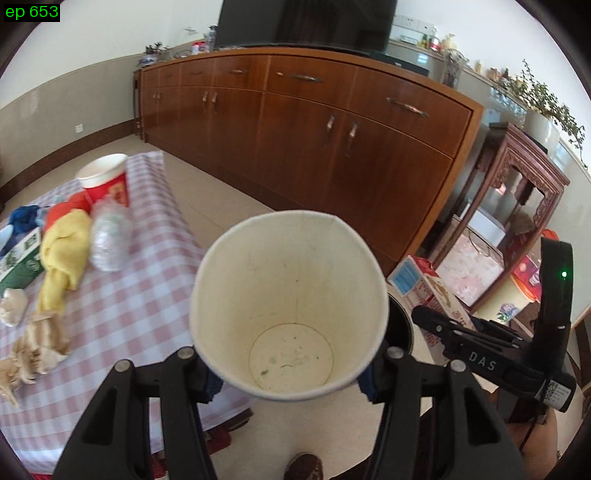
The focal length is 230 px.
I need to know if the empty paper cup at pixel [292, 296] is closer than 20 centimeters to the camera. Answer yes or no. yes
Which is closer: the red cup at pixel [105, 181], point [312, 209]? red cup at pixel [105, 181]
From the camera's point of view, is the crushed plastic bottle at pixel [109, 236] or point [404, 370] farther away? crushed plastic bottle at pixel [109, 236]
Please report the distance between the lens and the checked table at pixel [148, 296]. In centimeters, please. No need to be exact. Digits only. 18
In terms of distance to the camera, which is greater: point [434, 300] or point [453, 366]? point [434, 300]
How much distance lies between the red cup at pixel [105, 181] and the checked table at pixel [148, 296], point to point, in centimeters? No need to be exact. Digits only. 15
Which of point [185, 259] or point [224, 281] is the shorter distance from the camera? point [224, 281]
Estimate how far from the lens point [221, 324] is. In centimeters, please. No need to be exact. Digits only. 9
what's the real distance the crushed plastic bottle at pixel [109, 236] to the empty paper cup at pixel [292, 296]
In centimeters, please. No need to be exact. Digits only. 19
